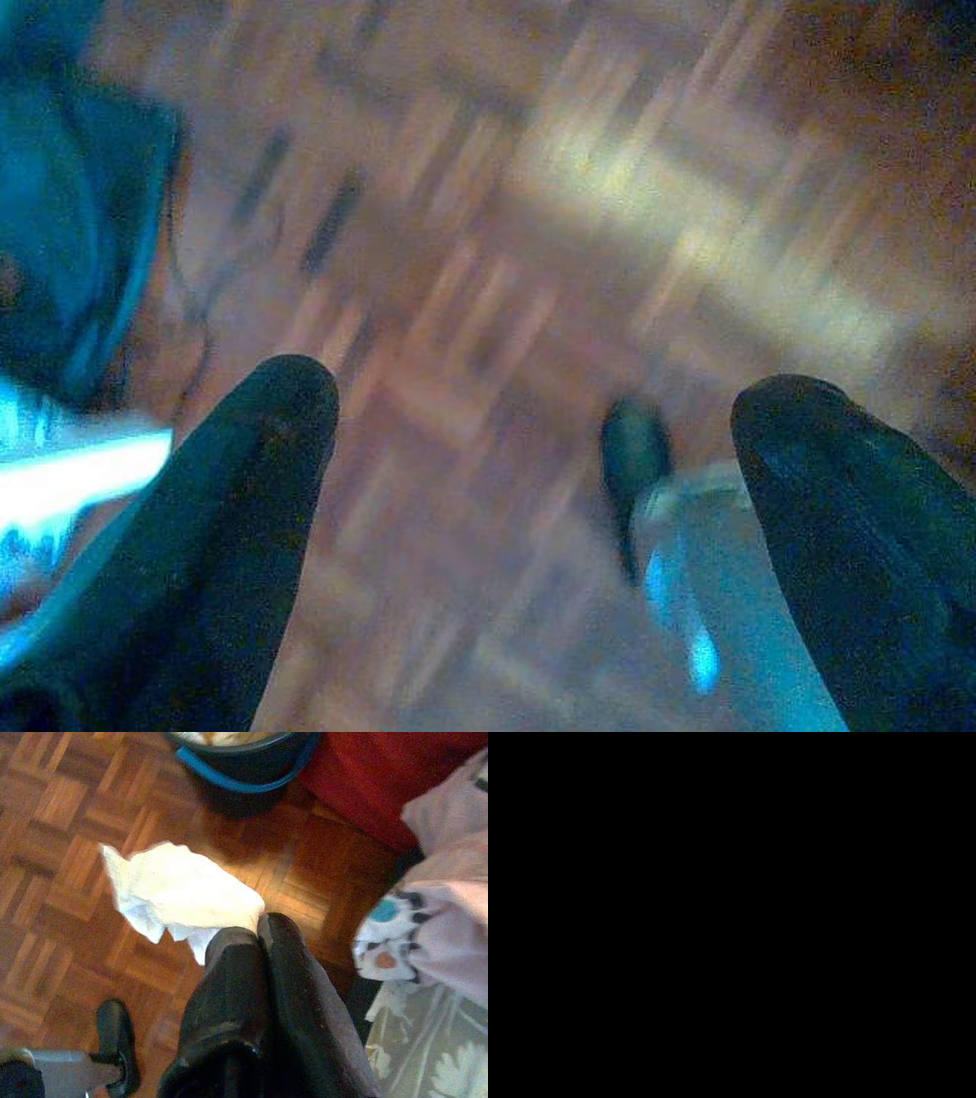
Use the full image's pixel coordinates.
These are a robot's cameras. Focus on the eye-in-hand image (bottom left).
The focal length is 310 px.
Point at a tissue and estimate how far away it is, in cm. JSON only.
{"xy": [179, 895], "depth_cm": 11.5}
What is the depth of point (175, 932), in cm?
11.0
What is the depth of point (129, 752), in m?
0.740
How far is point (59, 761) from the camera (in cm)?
74.3
